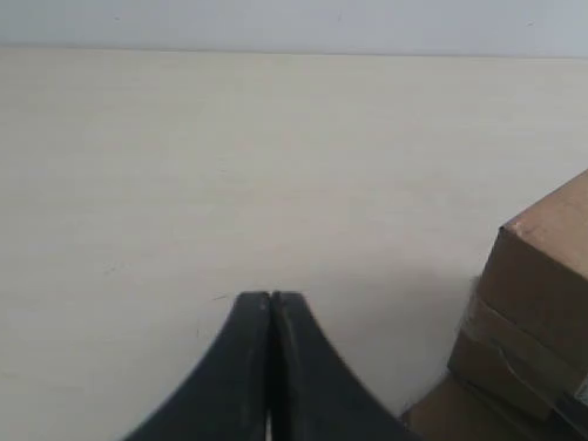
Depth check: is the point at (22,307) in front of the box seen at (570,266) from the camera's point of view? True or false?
False.
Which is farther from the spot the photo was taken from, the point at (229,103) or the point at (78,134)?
The point at (229,103).
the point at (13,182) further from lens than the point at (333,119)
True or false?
False.
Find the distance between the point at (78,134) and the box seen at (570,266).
38.9 centimetres.
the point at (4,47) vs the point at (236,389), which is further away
The point at (4,47).
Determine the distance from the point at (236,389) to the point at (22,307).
29.7 centimetres.
